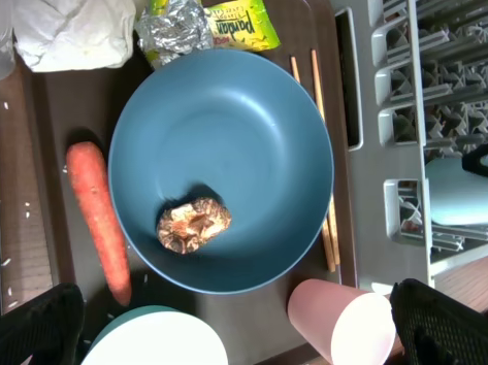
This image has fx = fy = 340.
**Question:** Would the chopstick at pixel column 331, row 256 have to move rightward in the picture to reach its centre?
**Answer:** no

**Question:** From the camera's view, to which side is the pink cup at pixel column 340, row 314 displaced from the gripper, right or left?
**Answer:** right

